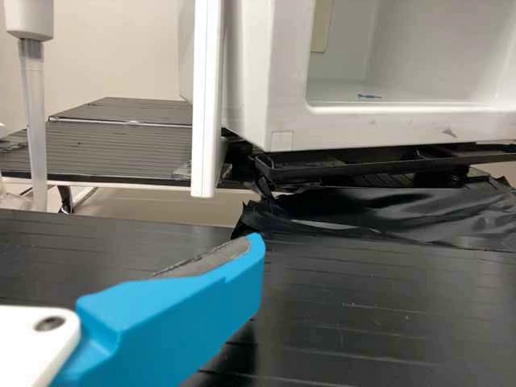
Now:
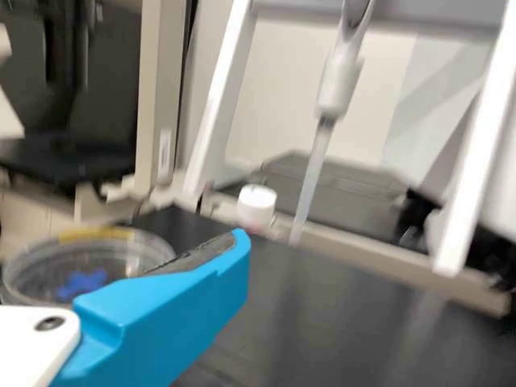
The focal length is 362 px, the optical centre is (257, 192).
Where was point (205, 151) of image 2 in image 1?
out of view
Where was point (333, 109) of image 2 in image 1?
[26, 33]
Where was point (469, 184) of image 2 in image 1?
[200, 101]
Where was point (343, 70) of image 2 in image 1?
out of view
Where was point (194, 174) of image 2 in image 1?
out of view
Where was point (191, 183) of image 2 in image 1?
out of view
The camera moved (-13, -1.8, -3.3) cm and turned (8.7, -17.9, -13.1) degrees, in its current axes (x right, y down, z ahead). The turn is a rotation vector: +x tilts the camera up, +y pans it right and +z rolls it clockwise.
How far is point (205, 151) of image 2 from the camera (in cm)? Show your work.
Match in image 1: out of view, so can't triangulate
Depth by eye ≈ 42.5 cm
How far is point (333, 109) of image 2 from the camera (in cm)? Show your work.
Match in image 1: (26, 33)
Lens distortion: small
Without the rotation = (26, 33) rotated by (-8.7, 17.9, 13.1) degrees = (197, 81)
Shift in x = 197 − 333 = -136 px
Pixels from centre = 197 − 257 = -60 px
Depth = (focal length × move right − pixels from centre × move ahead) ÷ shift = (362 × (-13) − (-60) × (-3.3)) ÷ (-136) = (-4706 − 198) ÷ (-136) = -4904 ÷ (-136) = 36.1 cm
